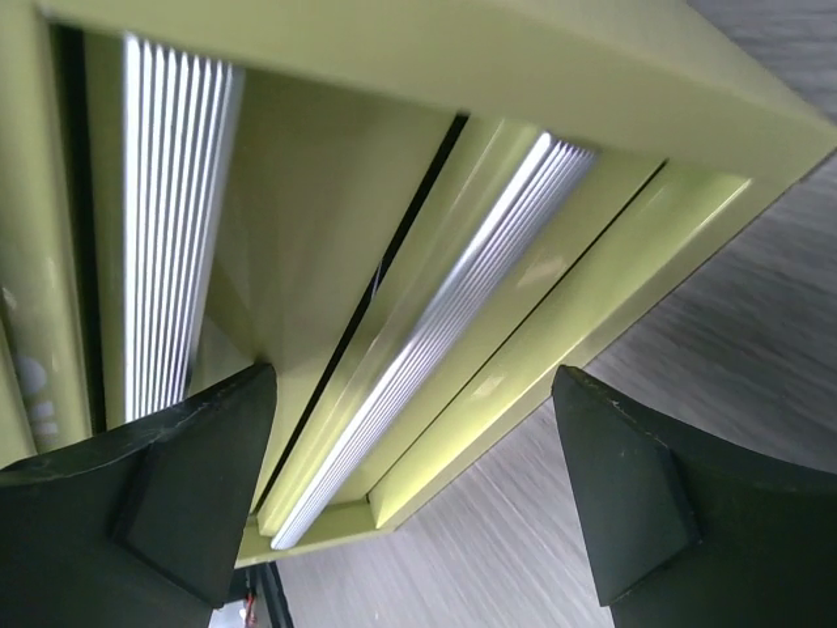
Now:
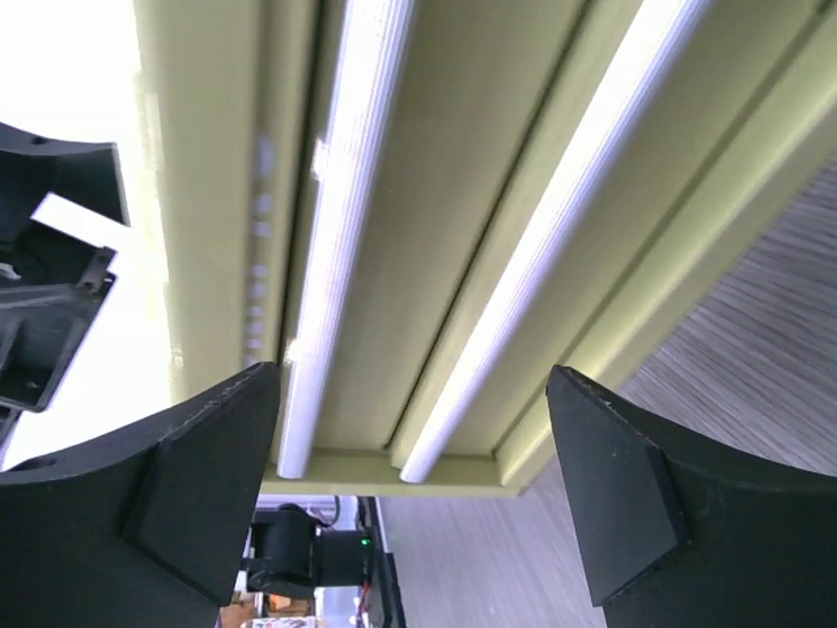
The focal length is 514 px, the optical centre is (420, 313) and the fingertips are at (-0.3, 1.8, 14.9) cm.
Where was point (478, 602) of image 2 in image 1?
[362, 607]
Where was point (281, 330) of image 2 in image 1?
[97, 422]
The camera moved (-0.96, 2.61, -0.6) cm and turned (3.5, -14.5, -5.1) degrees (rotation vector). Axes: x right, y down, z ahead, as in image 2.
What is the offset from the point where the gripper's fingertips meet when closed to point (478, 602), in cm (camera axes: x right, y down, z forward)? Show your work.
Same point in image 1: (362, 607)
Lens distortion: small
Corrected for the turn = (362, 607) rotated by (-3.5, 14.5, 5.1) degrees = (465, 649)
Parallax in y = 649 − 602 = 47 px
Pixels from centre = 649 − 313 = 336 px
Depth = (focal length × move down − pixels from centre × move ahead) ÷ parallax = (514 × 2.61 − 336 × (-0.6)) ÷ 47 = (1341.54 − (-201.6)) ÷ 47 = 1543.14 ÷ 47 = 32.8 cm
Right of the camera ≈ 3.7 cm
Down from the camera ≈ 18.7 cm
Offset = (right, down, depth) − fingertips = (3.7, 18.7, 32.8) − (-0.3, 1.8, 14.9) = (4.0, 16.9, 17.9) cm
Between the fingers? no
